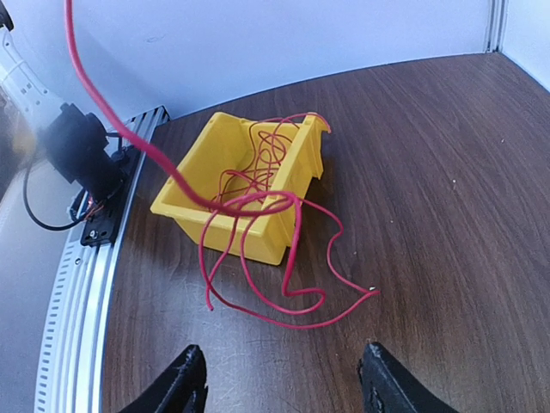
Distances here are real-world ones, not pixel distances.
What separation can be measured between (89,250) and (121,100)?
1.094 feet

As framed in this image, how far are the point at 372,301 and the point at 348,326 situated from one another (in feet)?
0.098

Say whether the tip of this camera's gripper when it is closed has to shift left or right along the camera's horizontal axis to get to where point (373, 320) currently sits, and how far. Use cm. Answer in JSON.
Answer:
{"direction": "right", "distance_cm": 7.6}

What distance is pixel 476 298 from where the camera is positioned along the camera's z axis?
0.203m

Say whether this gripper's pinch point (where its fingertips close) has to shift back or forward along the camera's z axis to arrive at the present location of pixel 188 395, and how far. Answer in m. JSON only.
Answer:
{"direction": "back", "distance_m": 0.018}

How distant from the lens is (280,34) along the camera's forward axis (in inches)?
17.84

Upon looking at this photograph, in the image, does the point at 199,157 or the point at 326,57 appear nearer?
the point at 199,157

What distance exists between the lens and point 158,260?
1.024ft

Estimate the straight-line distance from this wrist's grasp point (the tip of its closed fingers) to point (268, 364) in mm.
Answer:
151

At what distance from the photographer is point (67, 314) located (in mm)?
292

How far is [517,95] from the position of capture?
1.086 ft

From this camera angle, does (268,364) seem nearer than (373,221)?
Yes

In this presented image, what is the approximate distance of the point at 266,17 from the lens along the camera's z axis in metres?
0.426

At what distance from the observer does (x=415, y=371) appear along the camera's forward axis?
0.186 metres

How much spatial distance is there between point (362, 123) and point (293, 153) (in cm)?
16.5

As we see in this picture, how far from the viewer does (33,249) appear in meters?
0.390

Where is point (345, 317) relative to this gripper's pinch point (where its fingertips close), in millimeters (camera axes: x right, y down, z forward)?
(54, 40, 136)

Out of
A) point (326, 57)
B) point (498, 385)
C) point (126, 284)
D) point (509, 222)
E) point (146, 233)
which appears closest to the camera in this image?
point (498, 385)

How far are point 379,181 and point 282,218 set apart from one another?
0.128 metres

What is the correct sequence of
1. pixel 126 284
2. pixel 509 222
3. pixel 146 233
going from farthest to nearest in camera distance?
pixel 146 233 → pixel 126 284 → pixel 509 222

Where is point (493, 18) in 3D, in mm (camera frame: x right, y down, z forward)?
(438, -380, 397)

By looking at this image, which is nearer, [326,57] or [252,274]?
[252,274]

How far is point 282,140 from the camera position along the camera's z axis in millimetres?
340

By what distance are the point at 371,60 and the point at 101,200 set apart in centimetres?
53.3

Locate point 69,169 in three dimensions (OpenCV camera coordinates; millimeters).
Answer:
(-274, -46, 310)

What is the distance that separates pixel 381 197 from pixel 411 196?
0.103ft

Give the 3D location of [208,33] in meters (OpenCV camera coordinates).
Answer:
(-0.123, -0.298, 0.437)
